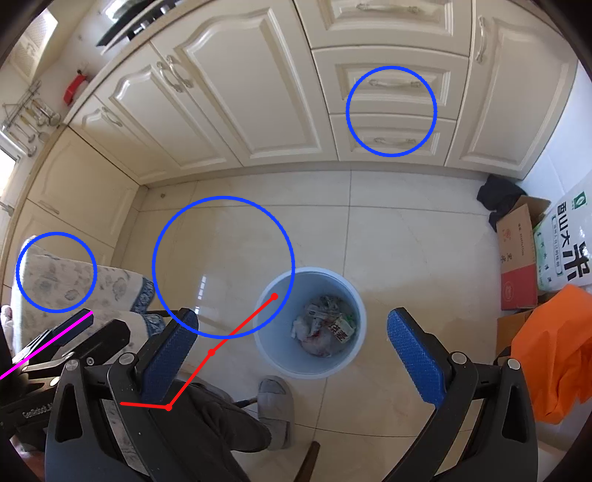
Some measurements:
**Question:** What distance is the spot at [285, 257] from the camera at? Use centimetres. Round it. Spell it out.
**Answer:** eighty-two centimetres

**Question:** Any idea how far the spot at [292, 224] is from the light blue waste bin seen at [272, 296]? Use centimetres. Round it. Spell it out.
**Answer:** thirty-eight centimetres

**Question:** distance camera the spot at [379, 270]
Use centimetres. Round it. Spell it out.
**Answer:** seventy-one centimetres

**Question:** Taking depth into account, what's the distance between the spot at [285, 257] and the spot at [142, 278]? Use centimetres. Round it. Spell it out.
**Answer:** fifty centimetres

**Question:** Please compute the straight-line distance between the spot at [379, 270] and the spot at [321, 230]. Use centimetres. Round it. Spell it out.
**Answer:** twenty-five centimetres

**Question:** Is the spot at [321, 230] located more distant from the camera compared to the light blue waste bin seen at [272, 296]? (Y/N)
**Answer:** Y

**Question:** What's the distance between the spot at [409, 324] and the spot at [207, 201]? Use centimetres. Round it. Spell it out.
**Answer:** one hundred seven centimetres

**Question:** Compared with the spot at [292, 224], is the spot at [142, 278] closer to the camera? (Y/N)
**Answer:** Y

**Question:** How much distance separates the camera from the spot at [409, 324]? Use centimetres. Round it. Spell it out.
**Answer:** nine centimetres

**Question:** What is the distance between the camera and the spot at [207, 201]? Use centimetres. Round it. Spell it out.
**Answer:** one hundred three centimetres

